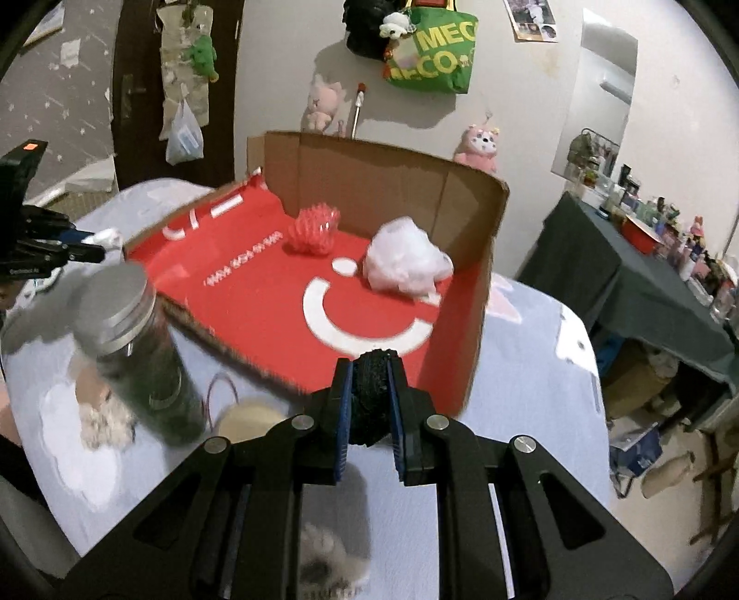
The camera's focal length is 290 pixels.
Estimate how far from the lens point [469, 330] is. about 0.225 metres
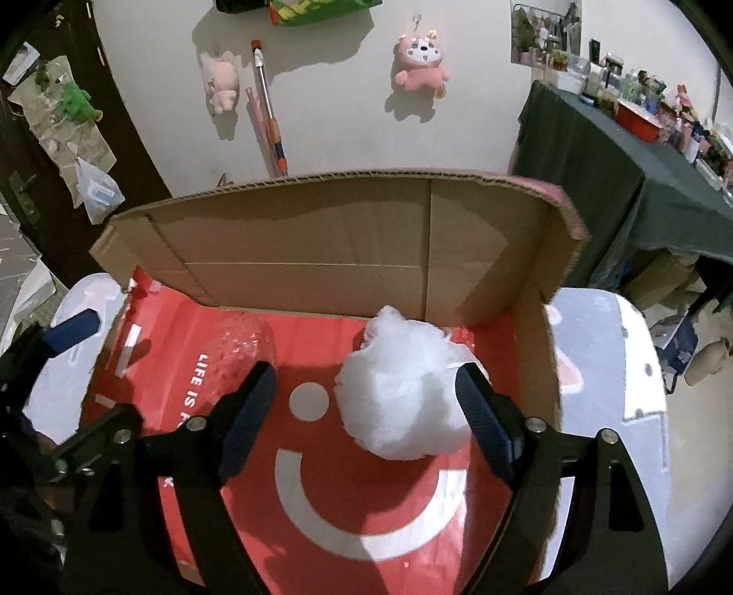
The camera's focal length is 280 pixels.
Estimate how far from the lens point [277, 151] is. about 0.904 metres
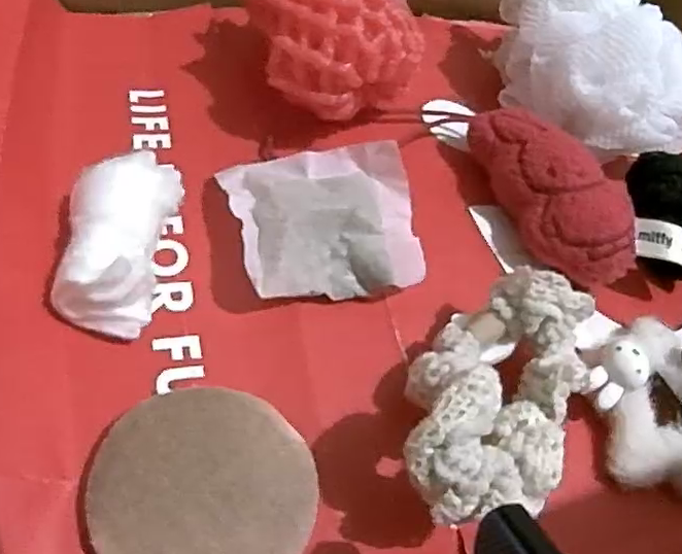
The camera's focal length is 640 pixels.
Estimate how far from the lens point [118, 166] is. about 0.164 metres
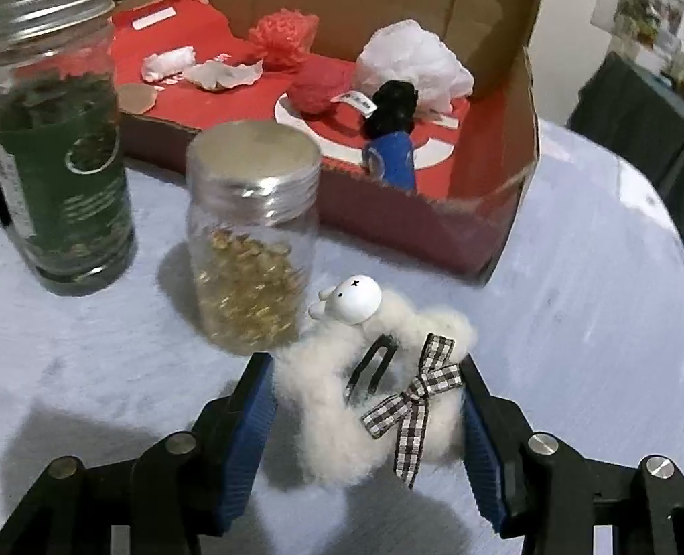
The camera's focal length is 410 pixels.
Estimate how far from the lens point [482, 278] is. about 0.195 metres
